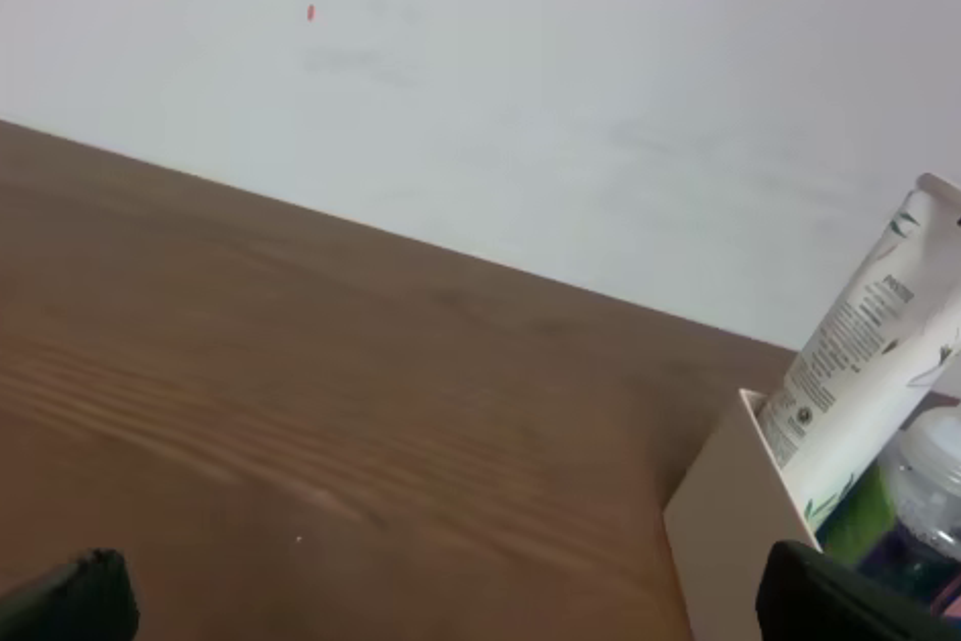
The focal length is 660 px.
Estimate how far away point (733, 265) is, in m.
0.586
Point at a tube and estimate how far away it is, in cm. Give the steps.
Position in the image: (951, 253)
Edge pixels: (833, 303), (932, 382)
Apparent size = sqrt((932 - 833)**2 + (382 - 303)**2) = 127 px
Actual size ~ 4.9 cm
Distance = focal length * actual size / apparent size = 660 * 4.9 / 127 = 25.5 cm
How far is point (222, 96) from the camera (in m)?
0.572
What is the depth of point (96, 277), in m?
0.438
